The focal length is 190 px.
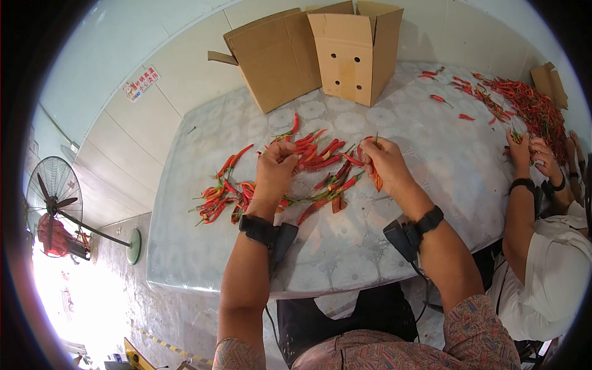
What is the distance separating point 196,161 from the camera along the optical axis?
1.593 ft

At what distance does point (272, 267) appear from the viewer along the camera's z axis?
311 millimetres

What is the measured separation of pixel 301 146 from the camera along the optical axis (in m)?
0.42

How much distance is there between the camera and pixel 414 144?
38.0 centimetres

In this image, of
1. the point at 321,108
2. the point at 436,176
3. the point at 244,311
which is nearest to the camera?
the point at 244,311

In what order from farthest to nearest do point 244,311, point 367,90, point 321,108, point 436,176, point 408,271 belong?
point 321,108
point 367,90
point 436,176
point 408,271
point 244,311

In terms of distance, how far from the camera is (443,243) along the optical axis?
0.23m

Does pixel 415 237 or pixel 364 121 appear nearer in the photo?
pixel 415 237

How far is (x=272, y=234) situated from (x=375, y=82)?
1.372ft

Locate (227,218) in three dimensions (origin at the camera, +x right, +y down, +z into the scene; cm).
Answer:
(-19.0, 5.1, 38.7)

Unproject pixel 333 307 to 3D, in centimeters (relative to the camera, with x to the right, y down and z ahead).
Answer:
(10.9, 60.4, 89.1)

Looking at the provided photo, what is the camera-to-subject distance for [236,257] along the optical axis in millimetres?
273

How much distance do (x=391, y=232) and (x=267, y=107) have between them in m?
0.45

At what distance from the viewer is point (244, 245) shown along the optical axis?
0.28 m

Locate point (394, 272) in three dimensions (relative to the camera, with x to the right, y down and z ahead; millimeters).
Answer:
(139, 132, 285)

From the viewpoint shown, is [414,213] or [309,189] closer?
[414,213]

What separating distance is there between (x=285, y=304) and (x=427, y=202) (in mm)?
476

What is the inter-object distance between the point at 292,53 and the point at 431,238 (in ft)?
1.68

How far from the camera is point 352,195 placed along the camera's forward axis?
1.173 ft

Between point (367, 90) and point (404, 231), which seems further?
point (367, 90)

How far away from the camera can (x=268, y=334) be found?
2.874 feet

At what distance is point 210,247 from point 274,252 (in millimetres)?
173

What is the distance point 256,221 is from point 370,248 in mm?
198
